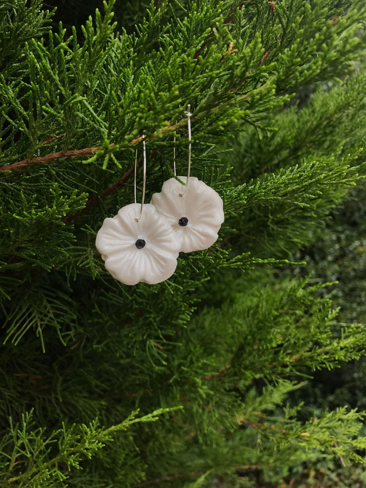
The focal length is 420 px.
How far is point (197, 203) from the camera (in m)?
0.16
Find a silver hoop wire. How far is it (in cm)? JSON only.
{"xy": [189, 146], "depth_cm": 15.4}
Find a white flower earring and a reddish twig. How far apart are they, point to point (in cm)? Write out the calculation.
White flower earring: at (139, 241), depth: about 15.6 cm
Reddish twig: at (104, 193), depth: about 18.9 cm
Gap in the image plane: about 2.9 cm
Depth gap = 18.9 - 15.6 = 3.3 cm
Straight-line distance = sqrt(gap in the image plane^2 + depth gap^2) = sqrt(2.9^2 + 3.3^2) = 4.4 cm
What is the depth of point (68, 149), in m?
0.16
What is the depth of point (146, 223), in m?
0.16
